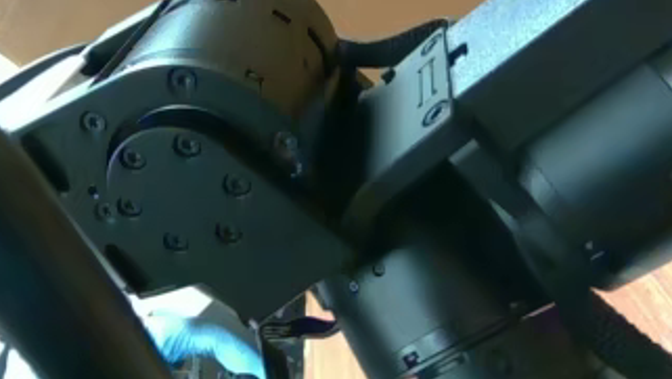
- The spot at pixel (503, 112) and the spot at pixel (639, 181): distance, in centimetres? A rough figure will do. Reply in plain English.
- Approximately 3 cm.
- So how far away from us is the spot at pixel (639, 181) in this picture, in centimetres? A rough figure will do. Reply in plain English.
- Looks like 15 cm.
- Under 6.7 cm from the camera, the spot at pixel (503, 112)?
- no
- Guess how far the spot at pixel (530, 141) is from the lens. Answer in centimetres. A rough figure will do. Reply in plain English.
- It's 16 cm away.
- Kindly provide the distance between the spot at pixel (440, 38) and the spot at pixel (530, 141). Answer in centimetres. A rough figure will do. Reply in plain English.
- It comes to 4 cm.
